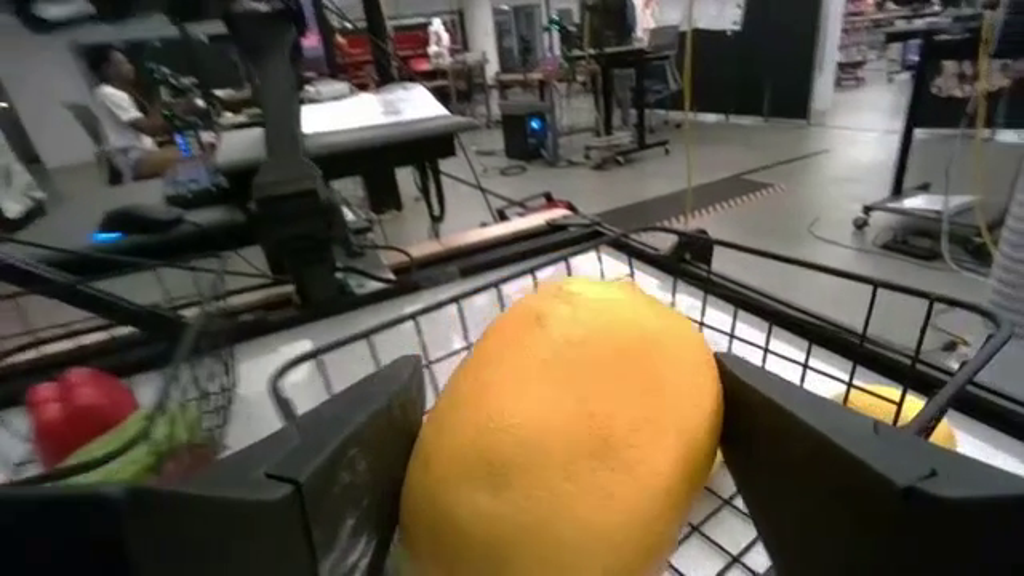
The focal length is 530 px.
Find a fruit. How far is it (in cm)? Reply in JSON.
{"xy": [564, 431], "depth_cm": 8.0}
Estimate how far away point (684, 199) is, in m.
3.783
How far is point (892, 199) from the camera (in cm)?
311.4
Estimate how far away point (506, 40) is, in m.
5.136
